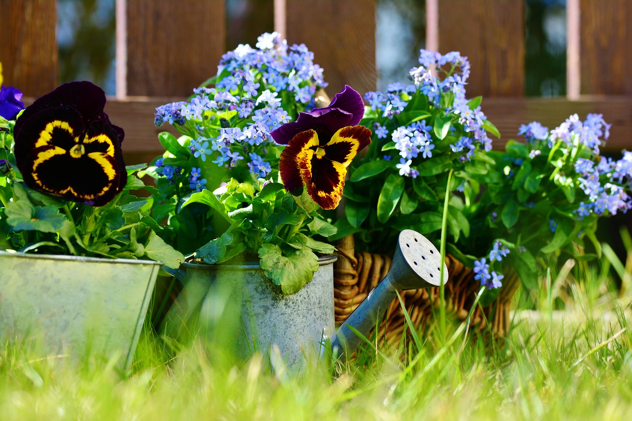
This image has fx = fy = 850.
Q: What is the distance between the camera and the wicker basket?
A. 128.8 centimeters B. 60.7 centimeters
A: B.
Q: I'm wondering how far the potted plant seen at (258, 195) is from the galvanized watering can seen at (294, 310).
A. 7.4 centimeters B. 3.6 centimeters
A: A.
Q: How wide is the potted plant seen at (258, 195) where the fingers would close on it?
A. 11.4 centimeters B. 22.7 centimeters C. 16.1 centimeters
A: A.
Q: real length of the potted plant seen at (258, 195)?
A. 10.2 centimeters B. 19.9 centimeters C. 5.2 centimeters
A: B.
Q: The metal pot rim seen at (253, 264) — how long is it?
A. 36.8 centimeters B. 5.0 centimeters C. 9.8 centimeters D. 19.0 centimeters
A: C.
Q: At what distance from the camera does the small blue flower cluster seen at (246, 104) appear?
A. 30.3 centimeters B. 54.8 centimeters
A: B.
